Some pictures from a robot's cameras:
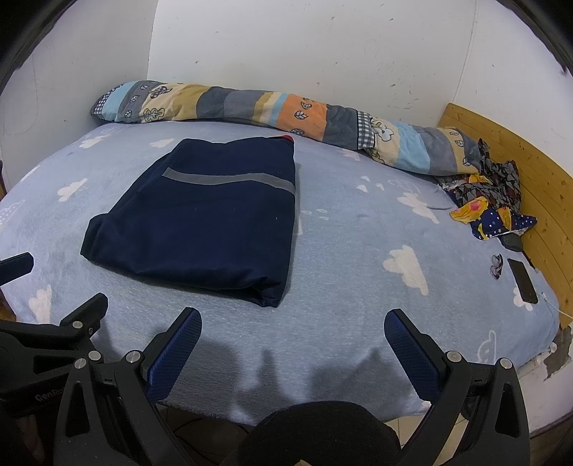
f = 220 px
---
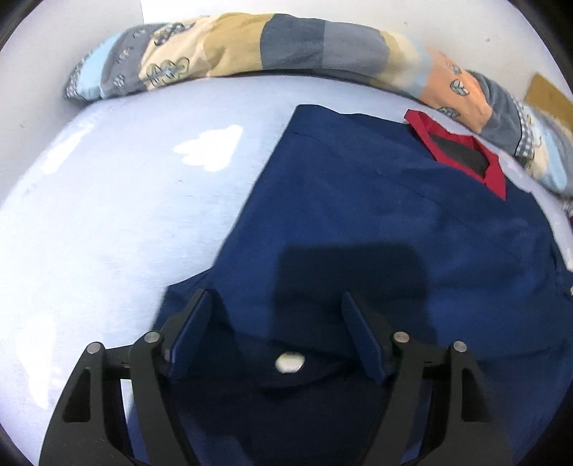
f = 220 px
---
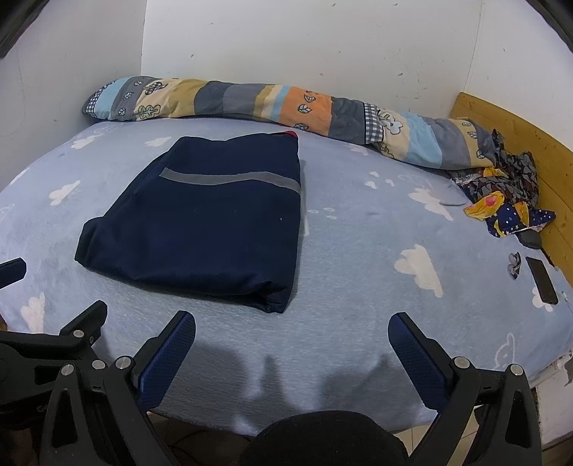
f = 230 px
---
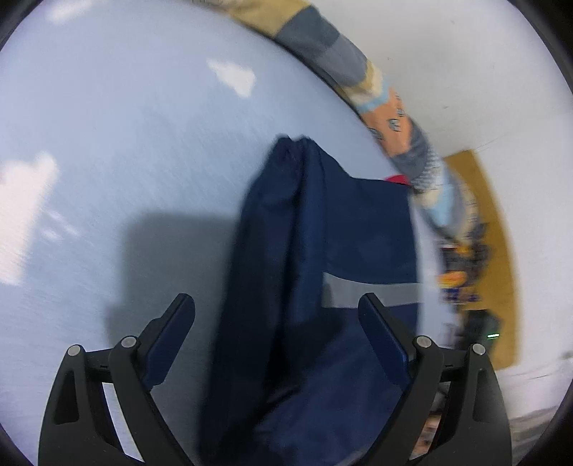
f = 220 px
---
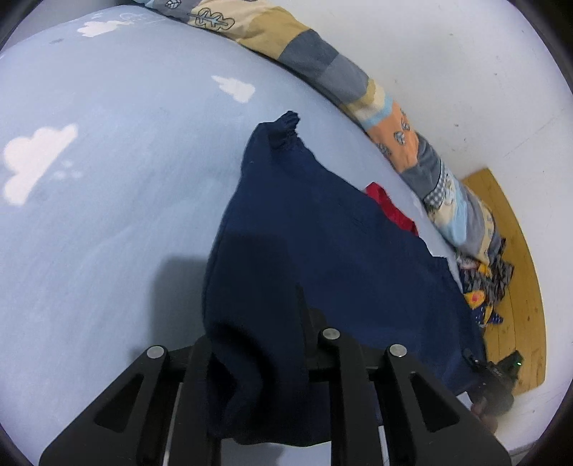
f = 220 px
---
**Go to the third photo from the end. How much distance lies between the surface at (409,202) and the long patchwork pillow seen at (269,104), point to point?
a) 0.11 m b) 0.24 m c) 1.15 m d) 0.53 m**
d)

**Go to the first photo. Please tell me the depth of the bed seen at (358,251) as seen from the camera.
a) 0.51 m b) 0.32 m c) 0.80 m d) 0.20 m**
b)

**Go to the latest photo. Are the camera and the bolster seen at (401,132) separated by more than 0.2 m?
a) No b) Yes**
b)

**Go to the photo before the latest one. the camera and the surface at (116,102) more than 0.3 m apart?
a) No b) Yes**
a)

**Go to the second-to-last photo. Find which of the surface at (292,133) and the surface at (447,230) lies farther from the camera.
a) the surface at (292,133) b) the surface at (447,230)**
b)

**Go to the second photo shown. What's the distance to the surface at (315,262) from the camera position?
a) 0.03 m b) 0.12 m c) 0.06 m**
b)

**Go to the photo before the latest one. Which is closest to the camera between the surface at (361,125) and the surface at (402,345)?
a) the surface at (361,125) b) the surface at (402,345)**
b)

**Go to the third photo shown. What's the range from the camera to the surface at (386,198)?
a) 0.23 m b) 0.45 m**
b)

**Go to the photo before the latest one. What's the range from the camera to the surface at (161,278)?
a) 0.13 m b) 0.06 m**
a)

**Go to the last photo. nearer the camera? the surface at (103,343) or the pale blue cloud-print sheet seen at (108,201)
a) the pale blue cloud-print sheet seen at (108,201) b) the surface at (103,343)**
b)

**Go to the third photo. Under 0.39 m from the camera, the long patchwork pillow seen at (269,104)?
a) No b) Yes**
a)

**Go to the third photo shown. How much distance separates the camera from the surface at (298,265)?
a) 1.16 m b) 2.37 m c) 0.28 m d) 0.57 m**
c)

